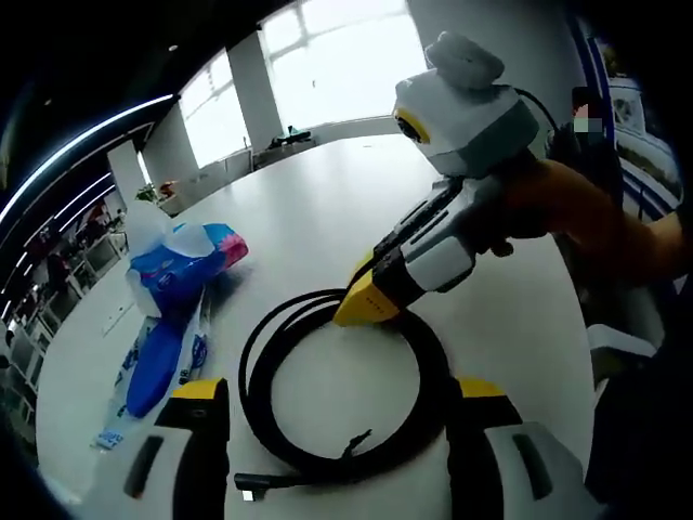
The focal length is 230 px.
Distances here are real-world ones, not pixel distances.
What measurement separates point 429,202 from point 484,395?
131 millimetres

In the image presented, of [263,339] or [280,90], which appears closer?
[263,339]

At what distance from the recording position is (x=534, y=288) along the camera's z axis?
15.4cm

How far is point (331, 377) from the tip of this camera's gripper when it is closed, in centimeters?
2.4

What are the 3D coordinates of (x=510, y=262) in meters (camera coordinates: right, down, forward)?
(0.170, -0.012, 0.188)

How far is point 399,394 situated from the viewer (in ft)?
0.400

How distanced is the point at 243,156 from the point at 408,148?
2060 mm

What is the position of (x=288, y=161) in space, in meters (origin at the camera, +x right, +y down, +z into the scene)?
(-0.296, -0.606, 1.100)

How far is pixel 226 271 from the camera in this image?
11.05 inches

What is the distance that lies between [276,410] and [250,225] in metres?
0.355

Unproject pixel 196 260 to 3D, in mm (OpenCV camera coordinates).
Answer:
(-147, -14, 194)

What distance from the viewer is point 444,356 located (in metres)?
0.126

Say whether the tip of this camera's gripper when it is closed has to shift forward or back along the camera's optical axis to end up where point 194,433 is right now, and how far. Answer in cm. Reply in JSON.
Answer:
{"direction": "back", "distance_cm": 7.1}

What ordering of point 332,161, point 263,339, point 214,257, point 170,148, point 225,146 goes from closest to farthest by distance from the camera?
point 263,339, point 214,257, point 332,161, point 225,146, point 170,148

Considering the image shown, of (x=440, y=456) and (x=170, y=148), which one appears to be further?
(x=170, y=148)

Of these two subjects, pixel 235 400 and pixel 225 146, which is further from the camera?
pixel 225 146

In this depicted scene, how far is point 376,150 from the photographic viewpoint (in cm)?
87.4

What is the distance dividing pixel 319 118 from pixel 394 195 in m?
2.218

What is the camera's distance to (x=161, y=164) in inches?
135.93

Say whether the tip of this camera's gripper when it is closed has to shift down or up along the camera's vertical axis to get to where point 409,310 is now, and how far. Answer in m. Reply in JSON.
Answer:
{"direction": "up", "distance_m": 0.022}

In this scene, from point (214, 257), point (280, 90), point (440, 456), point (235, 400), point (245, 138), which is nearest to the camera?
point (440, 456)

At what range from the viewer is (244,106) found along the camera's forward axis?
212.2 centimetres

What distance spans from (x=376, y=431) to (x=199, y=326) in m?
0.170

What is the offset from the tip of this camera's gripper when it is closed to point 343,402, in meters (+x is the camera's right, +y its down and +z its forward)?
(0.003, 0.028, 0.001)

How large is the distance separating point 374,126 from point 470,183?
2.125 meters

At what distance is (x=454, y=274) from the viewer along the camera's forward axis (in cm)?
10.4

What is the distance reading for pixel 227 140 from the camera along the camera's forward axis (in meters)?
2.637
